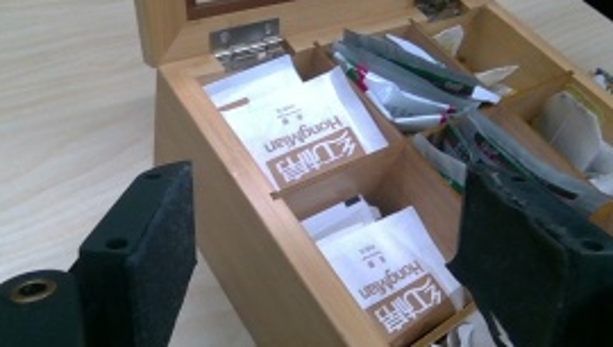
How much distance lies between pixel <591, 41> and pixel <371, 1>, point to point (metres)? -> About 0.32 metres, straight-line.
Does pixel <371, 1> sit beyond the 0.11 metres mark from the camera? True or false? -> True
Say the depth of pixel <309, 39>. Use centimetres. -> Around 25 centimetres.
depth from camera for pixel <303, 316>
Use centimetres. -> Maybe 17 centimetres.
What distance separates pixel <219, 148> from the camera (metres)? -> The depth is 0.19 metres.
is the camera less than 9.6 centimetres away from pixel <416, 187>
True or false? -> False
